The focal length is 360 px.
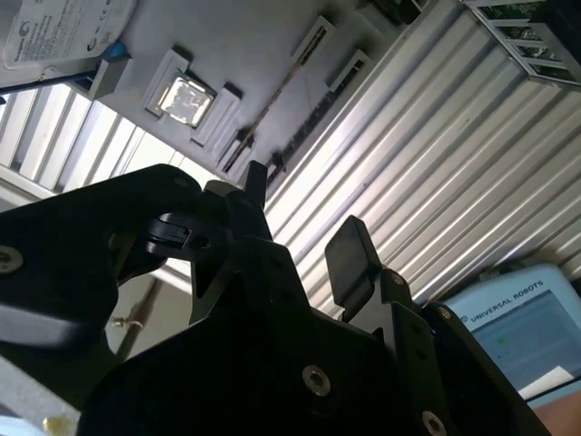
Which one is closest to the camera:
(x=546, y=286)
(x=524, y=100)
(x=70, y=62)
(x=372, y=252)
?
(x=372, y=252)

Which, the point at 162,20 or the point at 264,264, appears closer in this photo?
the point at 264,264

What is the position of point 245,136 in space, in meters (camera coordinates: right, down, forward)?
(-0.037, -0.068, 0.302)

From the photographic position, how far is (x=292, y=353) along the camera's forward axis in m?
0.065

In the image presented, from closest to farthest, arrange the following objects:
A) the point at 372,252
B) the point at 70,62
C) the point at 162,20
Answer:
the point at 372,252 < the point at 70,62 < the point at 162,20

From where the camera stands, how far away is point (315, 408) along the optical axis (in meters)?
0.058

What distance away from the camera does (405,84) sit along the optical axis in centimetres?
29.9

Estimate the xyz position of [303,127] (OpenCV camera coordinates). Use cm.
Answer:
(1.2, -7.7, 30.7)

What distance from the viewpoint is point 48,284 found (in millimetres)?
63

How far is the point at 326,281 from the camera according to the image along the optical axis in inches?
15.83

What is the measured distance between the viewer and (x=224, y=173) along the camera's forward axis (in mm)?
310

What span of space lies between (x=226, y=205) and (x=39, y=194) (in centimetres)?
32.4

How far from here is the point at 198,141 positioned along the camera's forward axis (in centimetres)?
30.5

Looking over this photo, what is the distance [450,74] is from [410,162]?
0.261ft

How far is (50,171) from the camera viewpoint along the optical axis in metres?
0.336

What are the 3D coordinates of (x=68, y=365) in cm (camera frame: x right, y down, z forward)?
(-3.8, 2.5, 6.1)

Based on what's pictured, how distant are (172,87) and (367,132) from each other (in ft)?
0.550

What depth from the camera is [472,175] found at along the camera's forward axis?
1.115 feet

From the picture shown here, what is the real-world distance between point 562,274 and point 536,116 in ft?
0.549

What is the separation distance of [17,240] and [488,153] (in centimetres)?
35.8

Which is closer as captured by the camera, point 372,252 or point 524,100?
point 372,252

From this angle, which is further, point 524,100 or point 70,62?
point 524,100

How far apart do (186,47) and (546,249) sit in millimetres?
407
